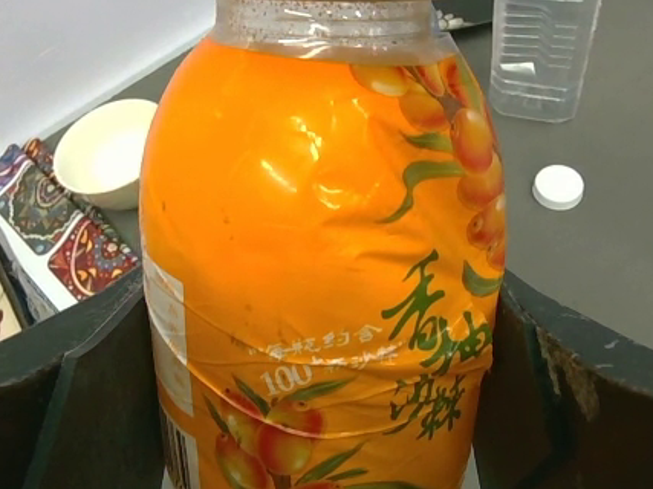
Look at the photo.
Can you confirm whether the cap at pixel [558, 184] is wider than 2 centimeters? Yes or no? Answer: Yes.
Holding the camera still, in which sideways direction must the cap at pixel [558, 184] be moved to be centred in the image? Answer: left
